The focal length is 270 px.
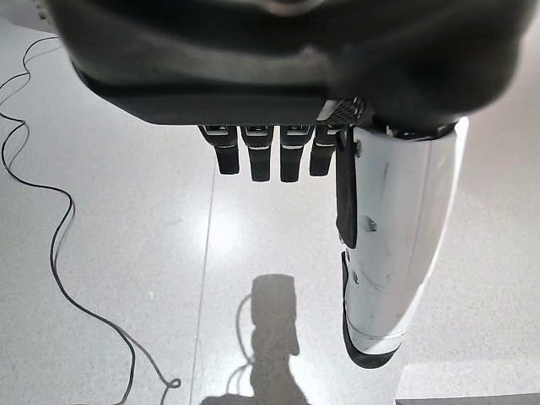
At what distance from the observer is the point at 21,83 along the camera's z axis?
2.789 feet

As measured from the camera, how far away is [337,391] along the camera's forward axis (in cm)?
43.7

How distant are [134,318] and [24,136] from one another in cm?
61.8

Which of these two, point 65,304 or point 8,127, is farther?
point 8,127

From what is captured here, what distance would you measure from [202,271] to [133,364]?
180 mm

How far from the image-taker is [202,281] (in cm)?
53.0

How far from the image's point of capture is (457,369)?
18.09 inches

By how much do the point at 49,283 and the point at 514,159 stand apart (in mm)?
1125

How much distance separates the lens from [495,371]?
459mm

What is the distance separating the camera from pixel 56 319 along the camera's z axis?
18.97 inches

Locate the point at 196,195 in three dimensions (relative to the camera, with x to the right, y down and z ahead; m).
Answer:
(-0.193, -0.011, 0.642)

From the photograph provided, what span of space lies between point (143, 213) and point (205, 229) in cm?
14.9

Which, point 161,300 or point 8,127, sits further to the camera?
point 8,127

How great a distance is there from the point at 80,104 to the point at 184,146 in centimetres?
37.3

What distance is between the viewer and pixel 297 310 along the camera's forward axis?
506 mm

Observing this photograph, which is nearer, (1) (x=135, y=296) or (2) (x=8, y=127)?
(1) (x=135, y=296)

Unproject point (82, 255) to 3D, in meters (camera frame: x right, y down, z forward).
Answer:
(-0.395, 0.112, 0.550)

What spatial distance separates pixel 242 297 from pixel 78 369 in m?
0.282

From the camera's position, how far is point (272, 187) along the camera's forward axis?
0.663 meters

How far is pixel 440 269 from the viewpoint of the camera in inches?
21.90

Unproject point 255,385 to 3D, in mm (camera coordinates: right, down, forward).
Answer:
(-36, 298, 439)
